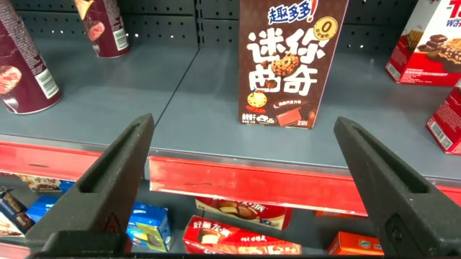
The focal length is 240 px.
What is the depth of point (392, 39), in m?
0.395
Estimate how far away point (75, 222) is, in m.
0.064
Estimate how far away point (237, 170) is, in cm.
23.7
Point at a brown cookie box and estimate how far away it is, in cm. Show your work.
Location: (289, 61)
Edge pixels: (239, 63), (329, 64)
Apparent size = √((329 − 239)² + (64 − 63)²) = 90 px
Actual size ≈ 8.3 cm
Depth = focal length × actual size ÷ apparent size = 240 × 8.3 ÷ 90 = 22.1 cm
